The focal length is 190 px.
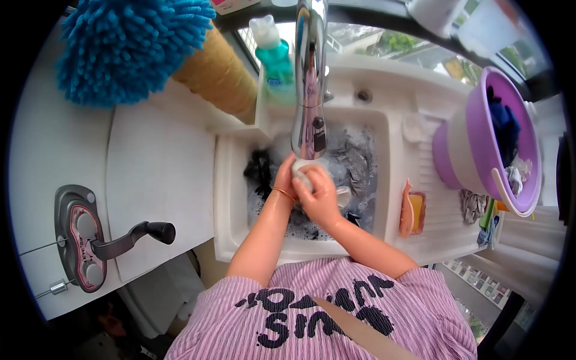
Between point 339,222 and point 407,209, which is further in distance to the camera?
point 407,209

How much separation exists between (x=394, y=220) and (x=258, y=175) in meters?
0.44

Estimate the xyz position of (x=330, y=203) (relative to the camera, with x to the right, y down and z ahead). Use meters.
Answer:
(0.082, 0.048, 0.370)

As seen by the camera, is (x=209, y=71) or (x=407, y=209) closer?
(x=209, y=71)

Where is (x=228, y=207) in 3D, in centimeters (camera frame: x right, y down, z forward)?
(-18.3, 8.2, 52.0)

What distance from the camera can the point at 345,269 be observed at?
31.8 cm

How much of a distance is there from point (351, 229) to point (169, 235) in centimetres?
33.5

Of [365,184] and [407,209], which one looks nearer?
[407,209]

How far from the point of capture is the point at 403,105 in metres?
0.45

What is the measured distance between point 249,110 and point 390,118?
1.302ft

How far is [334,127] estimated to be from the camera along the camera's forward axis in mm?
558

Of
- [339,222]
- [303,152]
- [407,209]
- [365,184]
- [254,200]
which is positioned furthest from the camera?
[254,200]

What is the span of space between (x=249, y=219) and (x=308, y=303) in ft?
1.40

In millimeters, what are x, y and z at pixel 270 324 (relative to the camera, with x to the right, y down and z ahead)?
(-27, 188, 185)

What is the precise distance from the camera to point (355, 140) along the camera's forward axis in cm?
55.1

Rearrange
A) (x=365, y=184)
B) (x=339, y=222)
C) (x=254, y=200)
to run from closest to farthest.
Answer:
(x=339, y=222), (x=365, y=184), (x=254, y=200)

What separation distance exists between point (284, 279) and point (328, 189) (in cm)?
24.1

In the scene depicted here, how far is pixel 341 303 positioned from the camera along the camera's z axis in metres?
0.23

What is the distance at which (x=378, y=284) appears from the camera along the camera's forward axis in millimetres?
246

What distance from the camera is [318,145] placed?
224mm

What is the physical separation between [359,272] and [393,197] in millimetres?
264

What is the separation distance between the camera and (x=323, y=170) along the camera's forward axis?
397 millimetres

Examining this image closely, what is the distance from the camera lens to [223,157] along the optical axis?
521 mm
